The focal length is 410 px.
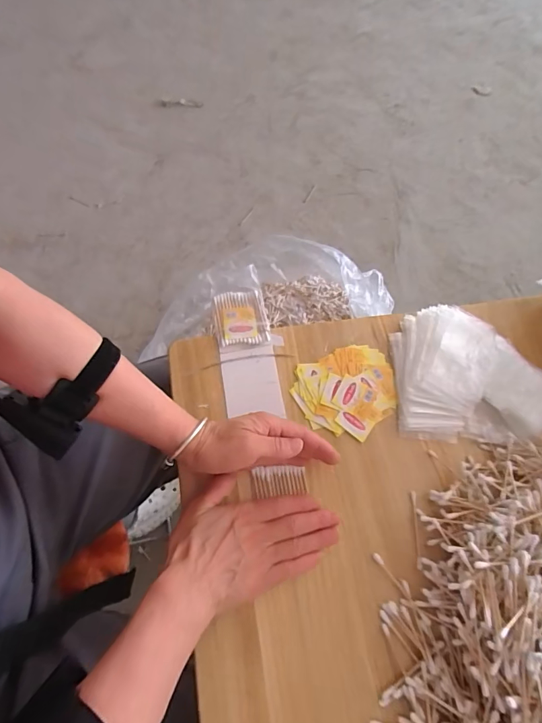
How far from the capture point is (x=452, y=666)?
377 mm

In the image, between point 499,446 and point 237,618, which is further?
point 499,446

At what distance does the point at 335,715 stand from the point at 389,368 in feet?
1.030

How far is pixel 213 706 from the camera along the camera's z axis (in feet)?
1.170

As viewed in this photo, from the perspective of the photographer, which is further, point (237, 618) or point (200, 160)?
point (200, 160)

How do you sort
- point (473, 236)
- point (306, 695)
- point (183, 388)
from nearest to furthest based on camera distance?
point (306, 695), point (183, 388), point (473, 236)

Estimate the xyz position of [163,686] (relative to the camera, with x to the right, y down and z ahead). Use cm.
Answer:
(-7.3, 21.7, 29.4)

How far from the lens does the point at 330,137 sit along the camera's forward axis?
4.101 ft

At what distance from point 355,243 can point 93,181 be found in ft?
2.628

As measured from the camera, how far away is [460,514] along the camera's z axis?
0.407 metres

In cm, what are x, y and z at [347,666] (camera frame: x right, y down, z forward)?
(6.4, 25.7, 37.6)

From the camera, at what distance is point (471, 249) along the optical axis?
1.209 meters

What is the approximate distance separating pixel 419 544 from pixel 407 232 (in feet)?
3.221

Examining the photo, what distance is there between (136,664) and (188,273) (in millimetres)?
850

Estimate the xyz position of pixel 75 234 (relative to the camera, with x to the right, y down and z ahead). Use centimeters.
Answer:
(-54.2, -35.6, 109.8)

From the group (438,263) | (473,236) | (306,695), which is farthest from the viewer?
(473,236)

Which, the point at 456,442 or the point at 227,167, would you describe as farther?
the point at 227,167

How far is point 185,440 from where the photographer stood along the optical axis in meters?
0.356

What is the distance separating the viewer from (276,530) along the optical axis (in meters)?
0.391

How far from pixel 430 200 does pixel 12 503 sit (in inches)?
51.82

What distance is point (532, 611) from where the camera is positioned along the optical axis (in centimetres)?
34.8

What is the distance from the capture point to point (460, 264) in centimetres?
111.6

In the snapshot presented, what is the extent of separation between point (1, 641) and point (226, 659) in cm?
17.6
